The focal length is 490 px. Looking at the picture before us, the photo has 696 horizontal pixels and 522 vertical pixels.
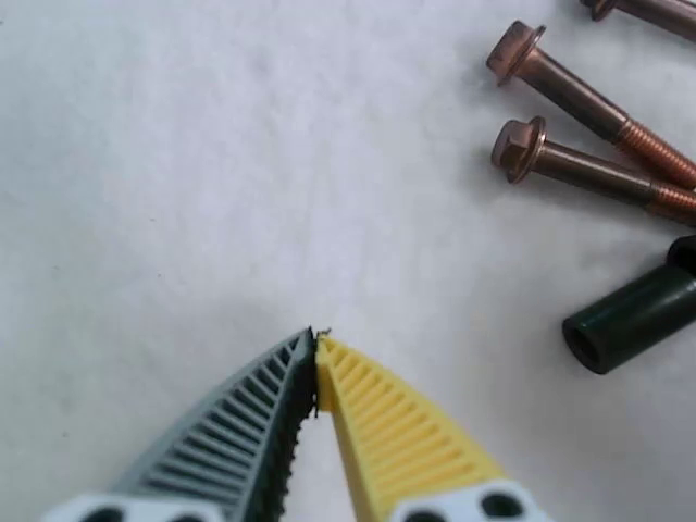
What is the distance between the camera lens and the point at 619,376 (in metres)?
0.147

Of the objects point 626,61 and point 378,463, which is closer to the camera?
point 378,463

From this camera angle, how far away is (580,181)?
0.501 ft

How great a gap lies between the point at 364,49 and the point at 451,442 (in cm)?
13.4

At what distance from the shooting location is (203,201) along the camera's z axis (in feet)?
0.522

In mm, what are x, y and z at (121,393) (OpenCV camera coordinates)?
(-71, 40, 153)

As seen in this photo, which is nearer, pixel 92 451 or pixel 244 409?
pixel 244 409

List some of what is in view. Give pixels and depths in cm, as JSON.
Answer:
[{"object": "bolt", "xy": [582, 96], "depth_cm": 15.4}]

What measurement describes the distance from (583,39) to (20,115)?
19.4 centimetres

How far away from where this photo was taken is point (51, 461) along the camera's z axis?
150 mm

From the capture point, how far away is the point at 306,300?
153mm

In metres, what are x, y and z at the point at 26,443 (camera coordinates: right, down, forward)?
(-0.100, 0.055, 0.151)

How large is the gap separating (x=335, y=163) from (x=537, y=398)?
0.096 meters

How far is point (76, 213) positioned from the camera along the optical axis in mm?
161

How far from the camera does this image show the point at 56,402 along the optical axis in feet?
0.502

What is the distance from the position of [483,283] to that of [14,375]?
0.491ft

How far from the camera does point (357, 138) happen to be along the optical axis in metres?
0.164
